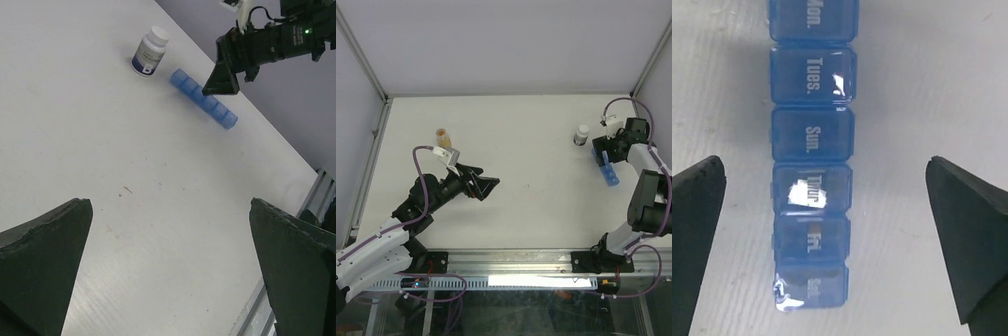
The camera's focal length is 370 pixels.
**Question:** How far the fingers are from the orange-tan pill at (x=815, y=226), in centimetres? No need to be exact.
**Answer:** It measures 5 cm.

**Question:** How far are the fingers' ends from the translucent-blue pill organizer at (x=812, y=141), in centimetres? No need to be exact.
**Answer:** I'd put it at 3 cm.

